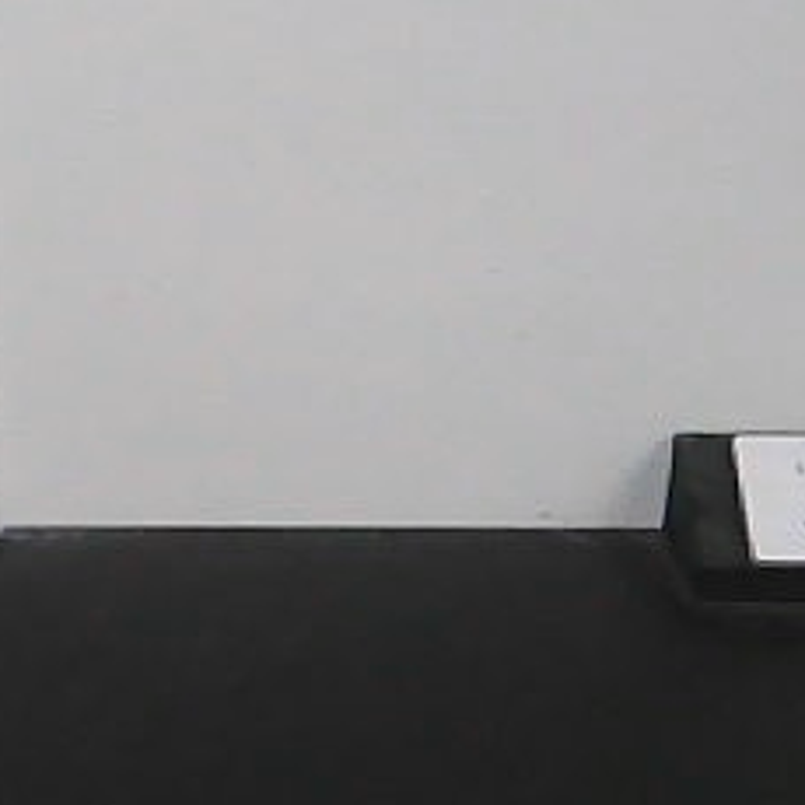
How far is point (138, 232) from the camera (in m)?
1.01
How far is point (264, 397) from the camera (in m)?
1.05
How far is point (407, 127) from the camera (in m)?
0.97
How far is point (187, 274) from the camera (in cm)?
101.7
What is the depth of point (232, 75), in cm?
96.6
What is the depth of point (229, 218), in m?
1.00
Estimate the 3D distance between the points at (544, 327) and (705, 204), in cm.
11.4
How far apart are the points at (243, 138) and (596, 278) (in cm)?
22.0
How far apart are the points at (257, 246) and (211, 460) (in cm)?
14.0
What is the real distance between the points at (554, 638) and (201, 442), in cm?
24.1
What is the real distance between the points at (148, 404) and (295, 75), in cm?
21.9
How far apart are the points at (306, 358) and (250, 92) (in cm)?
16.2
